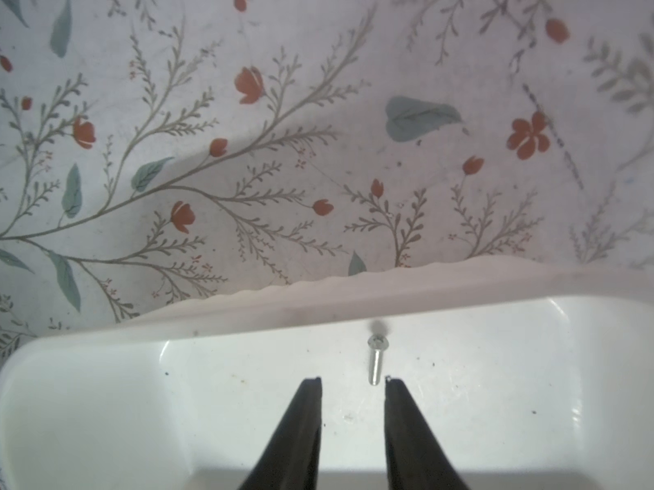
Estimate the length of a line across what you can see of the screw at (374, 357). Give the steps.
Physical span ≈ 2.3 cm
Opposite edges: (369, 378), (380, 334)
Apparent span = √((380 − 369)² + (378 − 334)²) = 45 px
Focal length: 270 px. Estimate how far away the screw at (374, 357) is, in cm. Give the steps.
Depth = focal length × physical span / apparent span = 270 × 2.3 / 45 = 13.8 cm
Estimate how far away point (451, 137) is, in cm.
11.8
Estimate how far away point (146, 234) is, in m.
0.157
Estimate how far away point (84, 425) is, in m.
0.127
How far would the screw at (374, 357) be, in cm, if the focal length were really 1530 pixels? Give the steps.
Depth = focal length × physical span / apparent span = 1530 × 2.3 / 45 = 78.2 cm
